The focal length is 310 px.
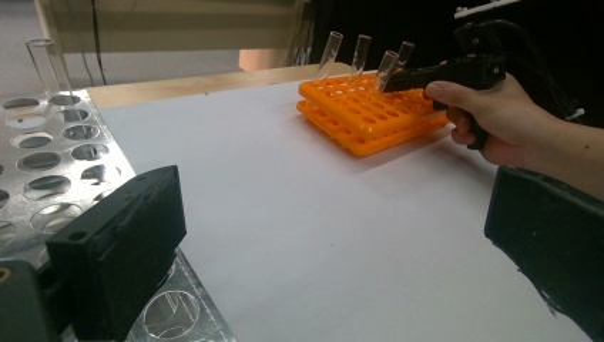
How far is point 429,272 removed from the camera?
25.2 centimetres

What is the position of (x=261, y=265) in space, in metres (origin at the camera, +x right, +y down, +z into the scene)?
(-0.030, 0.070, 0.227)

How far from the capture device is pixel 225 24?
1577mm

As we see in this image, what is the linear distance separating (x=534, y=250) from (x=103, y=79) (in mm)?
1649

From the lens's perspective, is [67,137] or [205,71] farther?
[205,71]

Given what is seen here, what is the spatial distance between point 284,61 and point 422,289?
1.847 metres

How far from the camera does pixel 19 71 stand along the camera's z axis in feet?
5.624

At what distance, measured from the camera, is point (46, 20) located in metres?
1.163

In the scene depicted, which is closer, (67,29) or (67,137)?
(67,137)

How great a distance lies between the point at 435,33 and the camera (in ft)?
3.749

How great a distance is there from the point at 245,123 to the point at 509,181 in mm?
331

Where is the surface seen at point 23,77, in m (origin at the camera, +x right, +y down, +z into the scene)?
(-1.513, -0.507, 1.669)

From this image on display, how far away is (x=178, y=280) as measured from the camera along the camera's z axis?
0.422ft

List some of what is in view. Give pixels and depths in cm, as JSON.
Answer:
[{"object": "metal rack", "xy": [49, 150], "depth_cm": 17.5}]

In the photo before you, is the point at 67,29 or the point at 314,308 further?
the point at 67,29

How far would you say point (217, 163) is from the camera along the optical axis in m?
0.312

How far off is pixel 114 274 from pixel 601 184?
0.402m

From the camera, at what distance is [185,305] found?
0.122 m
